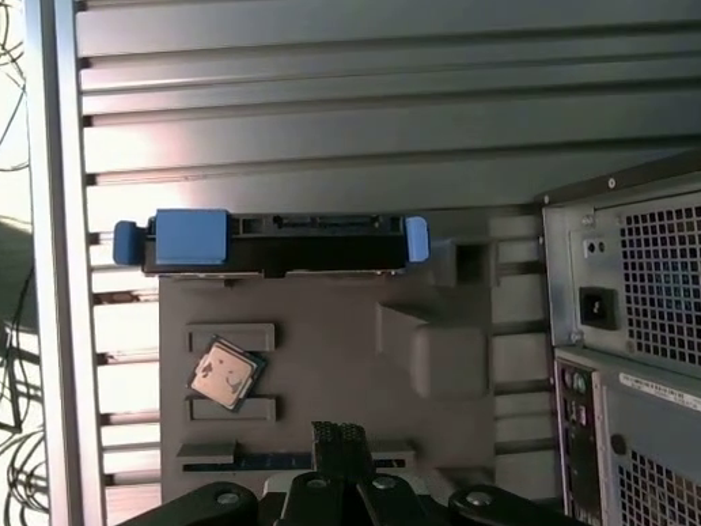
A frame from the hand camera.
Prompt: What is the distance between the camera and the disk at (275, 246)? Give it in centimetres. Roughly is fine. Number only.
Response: 20

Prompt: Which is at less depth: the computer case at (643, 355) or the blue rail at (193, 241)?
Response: blue rail

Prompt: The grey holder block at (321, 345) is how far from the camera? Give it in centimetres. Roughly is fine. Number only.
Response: 35

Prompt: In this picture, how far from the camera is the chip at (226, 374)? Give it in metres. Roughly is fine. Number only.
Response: 0.34

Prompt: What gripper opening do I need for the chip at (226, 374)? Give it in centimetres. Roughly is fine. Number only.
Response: 4

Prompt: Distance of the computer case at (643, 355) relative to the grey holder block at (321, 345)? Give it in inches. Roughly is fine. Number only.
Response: 7

